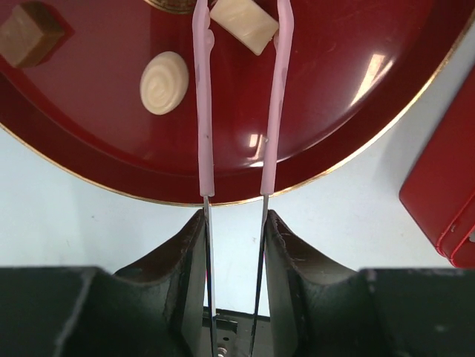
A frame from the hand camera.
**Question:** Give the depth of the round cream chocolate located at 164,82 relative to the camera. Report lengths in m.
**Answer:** 0.170 metres

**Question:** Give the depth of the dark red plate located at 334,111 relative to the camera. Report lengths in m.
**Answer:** 0.185 metres

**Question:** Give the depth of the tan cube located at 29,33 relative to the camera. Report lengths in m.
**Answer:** 0.160 metres

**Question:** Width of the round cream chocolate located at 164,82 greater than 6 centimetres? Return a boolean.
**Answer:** False

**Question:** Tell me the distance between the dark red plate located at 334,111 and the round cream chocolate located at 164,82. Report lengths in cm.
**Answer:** 10.7 centimetres

